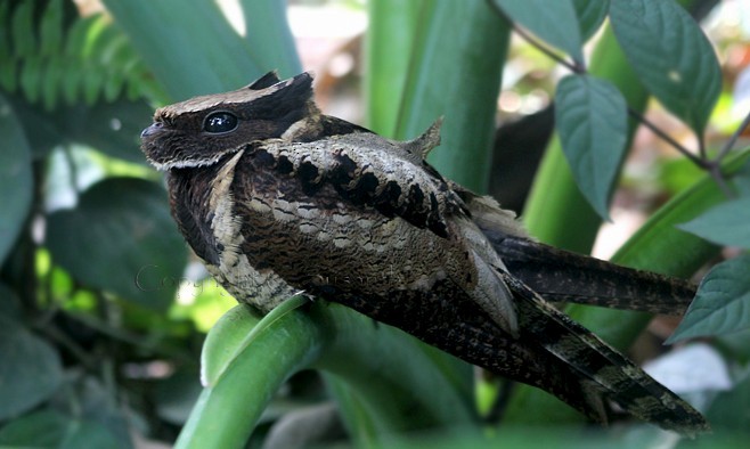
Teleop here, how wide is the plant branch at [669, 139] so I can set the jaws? Maybe 0.4 centimeters.
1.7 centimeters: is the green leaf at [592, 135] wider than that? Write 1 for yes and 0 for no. 1
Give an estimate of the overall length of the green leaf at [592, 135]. Looks like 7.8 centimeters.
